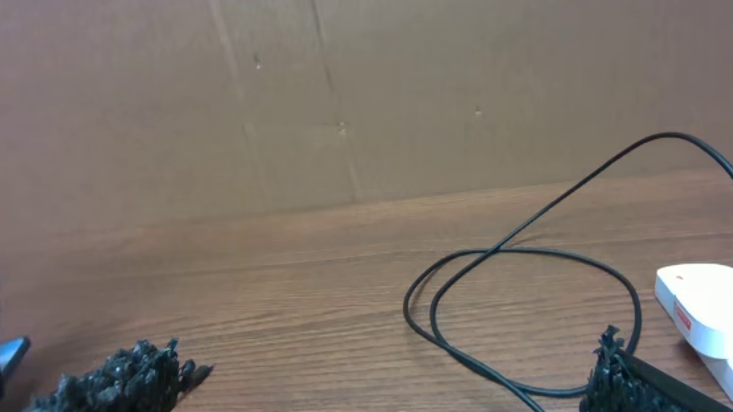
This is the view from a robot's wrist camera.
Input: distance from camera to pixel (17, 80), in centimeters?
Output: 69.5
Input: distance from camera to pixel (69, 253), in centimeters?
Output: 71.8
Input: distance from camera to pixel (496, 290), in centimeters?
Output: 40.8
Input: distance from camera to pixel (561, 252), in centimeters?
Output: 43.8
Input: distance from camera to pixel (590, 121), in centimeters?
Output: 55.6
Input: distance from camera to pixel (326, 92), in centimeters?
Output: 60.9
